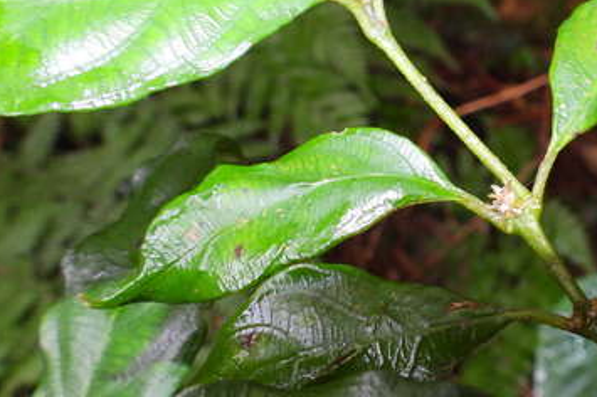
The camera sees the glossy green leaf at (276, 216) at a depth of 20.9 centimeters.
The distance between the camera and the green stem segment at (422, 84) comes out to 21.9 centimeters.
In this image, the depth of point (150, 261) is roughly 20.4 centimeters.
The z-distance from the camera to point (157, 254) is 20.5 centimeters.
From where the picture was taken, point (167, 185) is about 26.3 centimeters away.
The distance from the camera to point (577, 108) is 22.9 centimeters.
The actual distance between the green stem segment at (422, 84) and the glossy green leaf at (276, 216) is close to 3.8 centimeters.
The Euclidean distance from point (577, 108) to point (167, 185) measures 9.7 centimeters.
